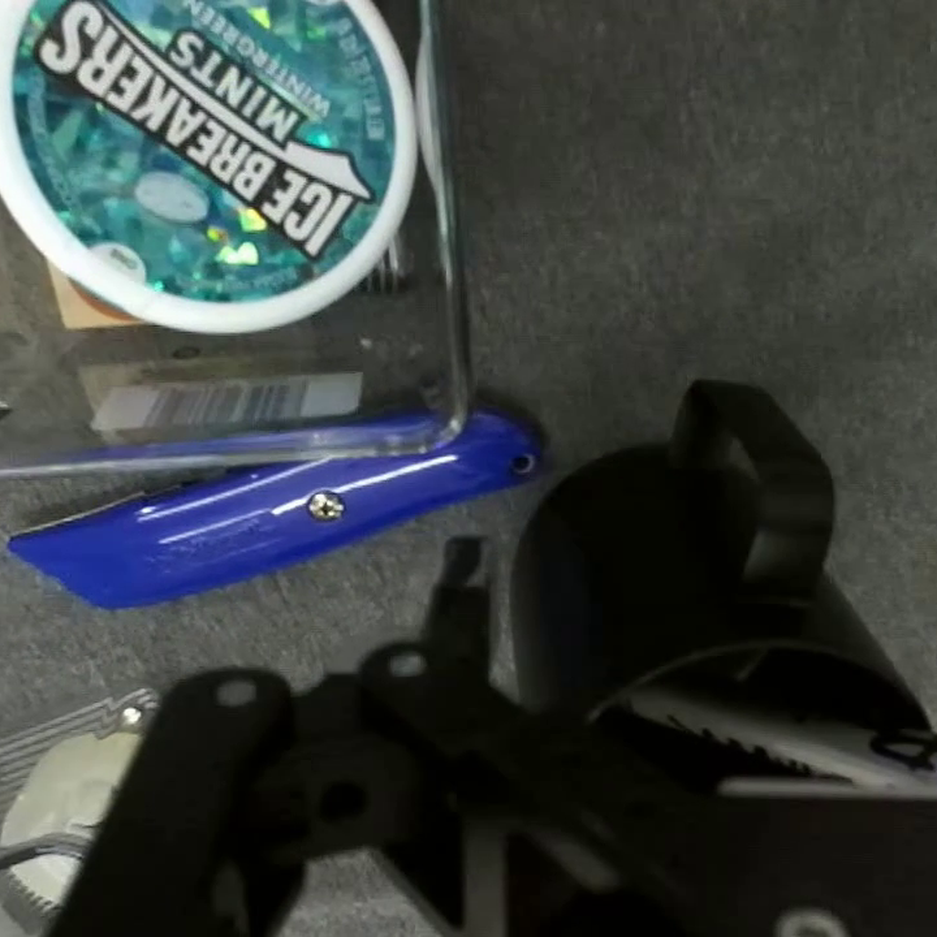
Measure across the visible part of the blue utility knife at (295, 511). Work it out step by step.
Real size ≈ 13.7 cm
Opposite edges: (50, 576), (541, 447)
Size in the image = √((541 - 50)² + (576 - 447)²) = 508 px
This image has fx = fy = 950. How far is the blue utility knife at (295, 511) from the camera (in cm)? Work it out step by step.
Distance from the camera = focal length × real size / size in the image = 950 × 13.7 / 508 = 25.6 cm
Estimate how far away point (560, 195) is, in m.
0.240
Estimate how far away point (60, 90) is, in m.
0.169
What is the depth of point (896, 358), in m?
0.273
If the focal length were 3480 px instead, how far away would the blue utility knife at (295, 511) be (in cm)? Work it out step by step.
Distance from the camera = focal length × real size / size in the image = 3480 × 13.7 / 508 = 93.9 cm
